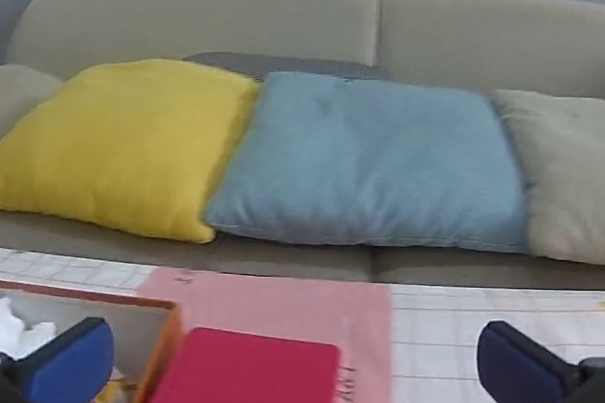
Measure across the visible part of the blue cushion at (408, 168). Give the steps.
Real span ≈ 39.9 cm
Edge pixels: (235, 152), (521, 180)
Span in the image = √((521 - 235)² + (180 - 152)²) = 287 px
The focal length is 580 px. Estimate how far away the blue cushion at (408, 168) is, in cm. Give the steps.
Distance from the camera = focal length × real span / span in the image = 580 × 39.9 / 287 = 80.6 cm
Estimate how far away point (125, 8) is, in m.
1.435
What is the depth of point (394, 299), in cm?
66.8
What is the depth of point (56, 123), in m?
0.870
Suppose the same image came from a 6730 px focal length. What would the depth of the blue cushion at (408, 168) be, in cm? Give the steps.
Distance from the camera = focal length × real span / span in the image = 6730 × 39.9 / 287 = 935.6 cm
